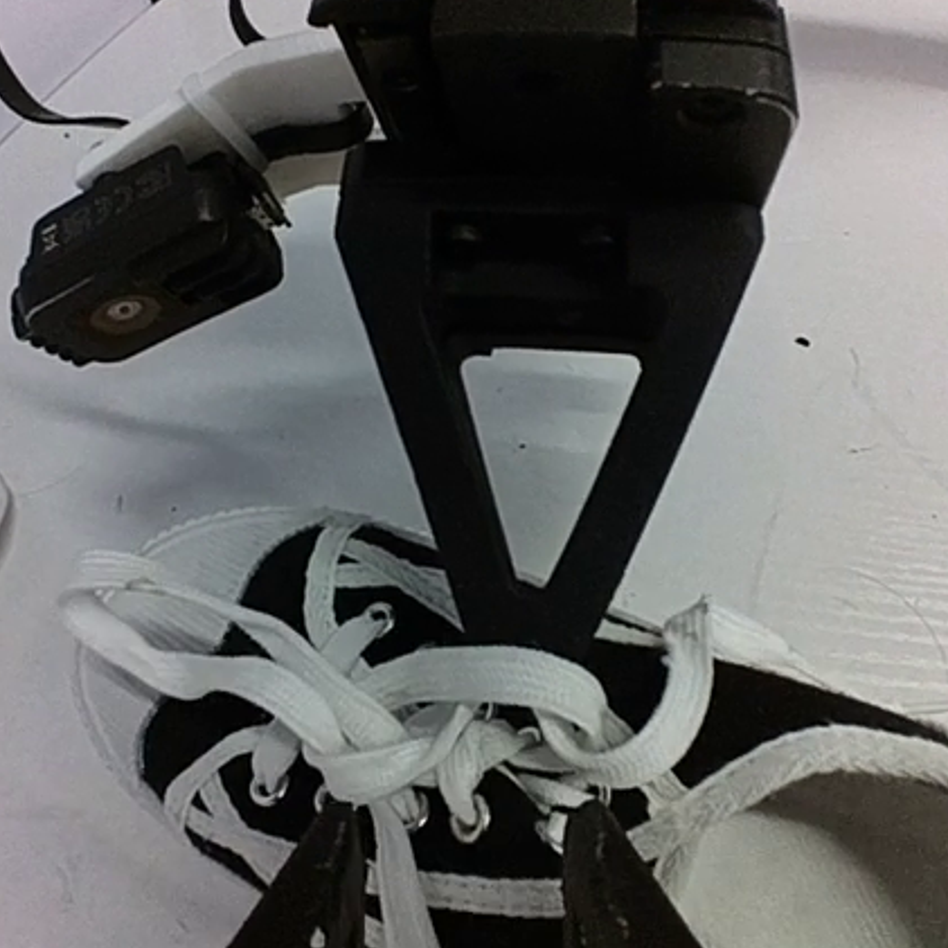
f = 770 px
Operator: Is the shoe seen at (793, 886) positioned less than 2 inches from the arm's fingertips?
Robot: nope
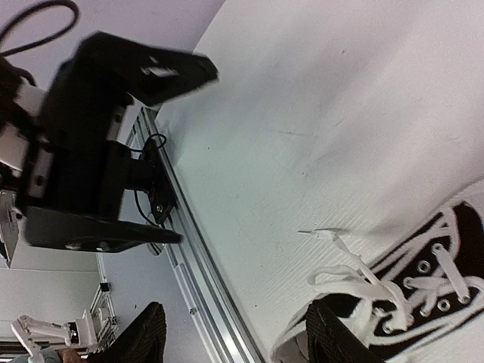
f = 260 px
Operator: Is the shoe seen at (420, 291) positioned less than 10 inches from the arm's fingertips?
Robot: yep
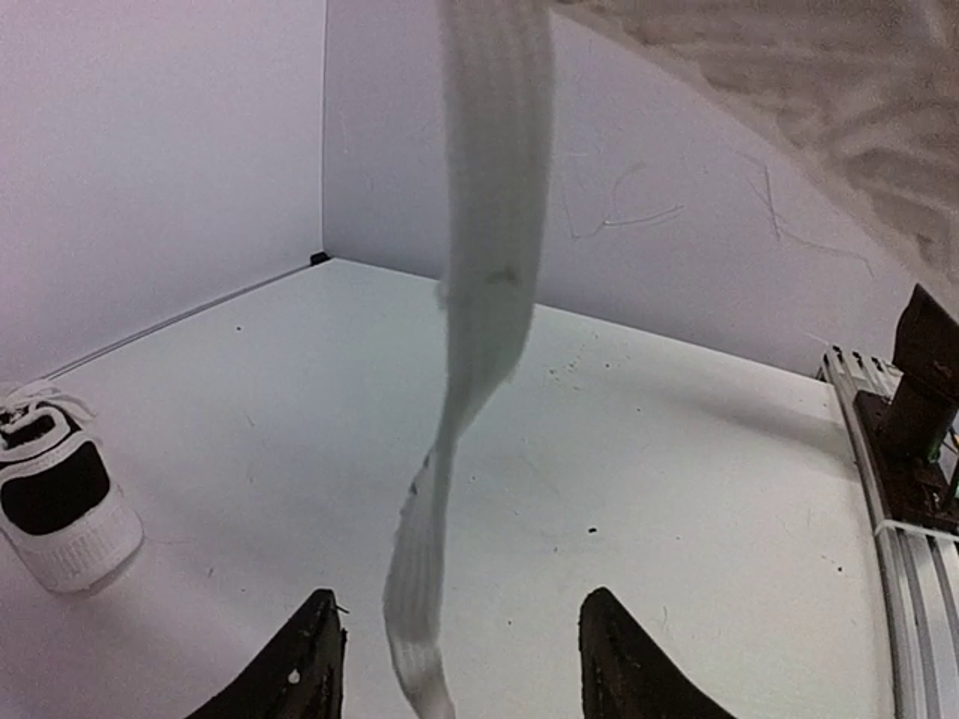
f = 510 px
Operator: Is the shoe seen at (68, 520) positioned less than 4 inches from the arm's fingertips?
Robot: nope
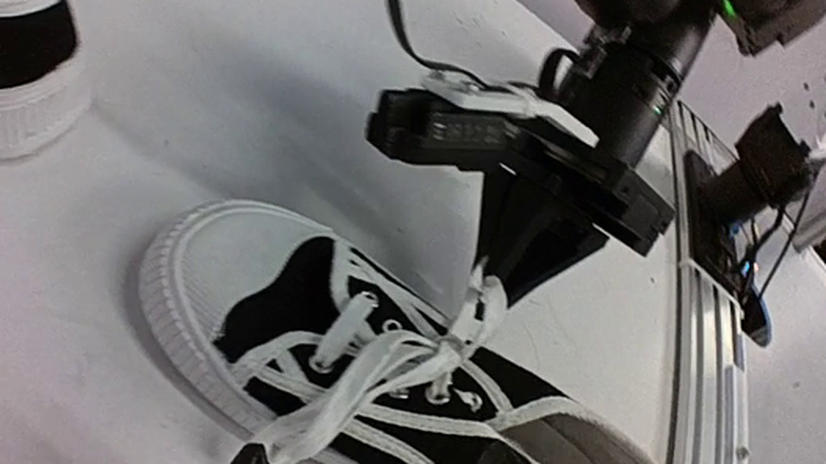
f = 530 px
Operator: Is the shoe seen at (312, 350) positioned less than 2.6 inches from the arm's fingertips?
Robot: nope
